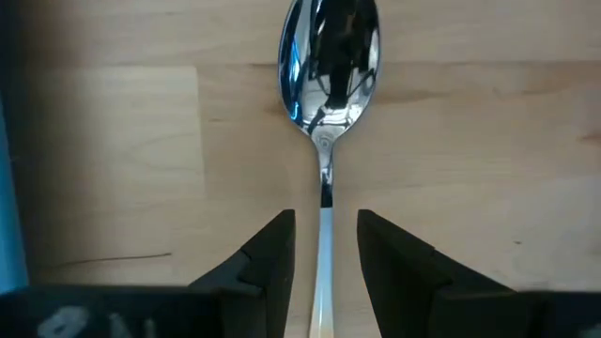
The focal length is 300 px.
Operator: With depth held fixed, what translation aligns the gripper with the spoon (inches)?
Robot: 0.0 in left and 2.1 in up to line up with the spoon.
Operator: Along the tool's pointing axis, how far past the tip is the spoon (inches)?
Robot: It's 0.5 in.
